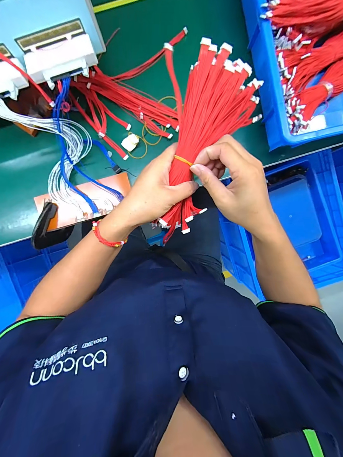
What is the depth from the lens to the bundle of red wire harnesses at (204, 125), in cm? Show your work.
Opposite edges: (203, 37), (187, 229)
Real span across the view ≈ 26.6 cm
Span in pixels = √((203 - 187)² + (229 - 37)²) = 193 px
Focal length ≈ 180 px
Depth = focal length × real span / span in pixels = 180 × 26.6 / 193 = 24.8 cm
